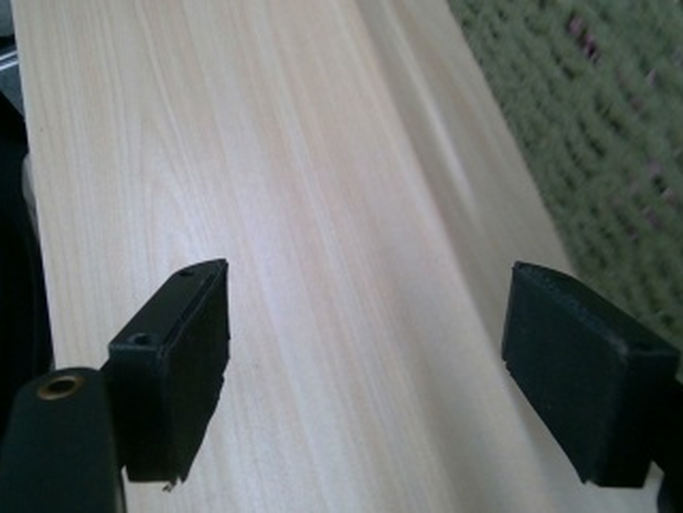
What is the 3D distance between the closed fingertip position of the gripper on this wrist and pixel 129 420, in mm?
60

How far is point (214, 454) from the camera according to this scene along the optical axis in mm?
193

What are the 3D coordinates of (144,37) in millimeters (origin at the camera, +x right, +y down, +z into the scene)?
(-113, -126, 260)

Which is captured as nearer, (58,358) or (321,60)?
(58,358)

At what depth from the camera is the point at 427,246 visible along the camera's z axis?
0.204 m

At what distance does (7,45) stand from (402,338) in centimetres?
158.9

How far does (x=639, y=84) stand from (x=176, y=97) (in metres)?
0.209

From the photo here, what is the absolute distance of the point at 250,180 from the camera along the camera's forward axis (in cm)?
22.5

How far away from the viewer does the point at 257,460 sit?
19.0cm

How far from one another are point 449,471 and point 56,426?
15.8cm

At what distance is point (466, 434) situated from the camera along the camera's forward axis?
0.183 m

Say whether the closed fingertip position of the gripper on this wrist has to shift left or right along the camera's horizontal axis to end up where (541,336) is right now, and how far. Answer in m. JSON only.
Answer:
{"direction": "right", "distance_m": 0.034}

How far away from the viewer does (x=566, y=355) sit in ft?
0.267

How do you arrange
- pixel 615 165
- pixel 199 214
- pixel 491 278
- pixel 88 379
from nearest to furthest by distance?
pixel 88 379 → pixel 615 165 → pixel 491 278 → pixel 199 214

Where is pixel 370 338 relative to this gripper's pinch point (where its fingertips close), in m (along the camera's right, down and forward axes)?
(0.008, 0.028, 0.085)

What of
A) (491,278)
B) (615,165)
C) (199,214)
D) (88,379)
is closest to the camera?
(88,379)

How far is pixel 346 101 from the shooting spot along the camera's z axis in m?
0.230

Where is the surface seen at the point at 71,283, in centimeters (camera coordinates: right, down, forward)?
(-13.3, 1.3, 22.3)

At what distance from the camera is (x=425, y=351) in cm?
19.3

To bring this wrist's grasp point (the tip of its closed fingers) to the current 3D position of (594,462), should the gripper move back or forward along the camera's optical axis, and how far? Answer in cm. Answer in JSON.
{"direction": "back", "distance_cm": 3.9}

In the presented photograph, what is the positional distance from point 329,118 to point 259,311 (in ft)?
0.327

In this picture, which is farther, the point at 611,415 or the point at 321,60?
the point at 321,60

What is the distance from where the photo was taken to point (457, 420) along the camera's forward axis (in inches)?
7.26

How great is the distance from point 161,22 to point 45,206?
12.3cm

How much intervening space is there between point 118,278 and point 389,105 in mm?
156

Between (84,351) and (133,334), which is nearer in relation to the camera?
(133,334)

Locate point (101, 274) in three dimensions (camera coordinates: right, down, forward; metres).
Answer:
(-0.118, 0.009, 0.222)
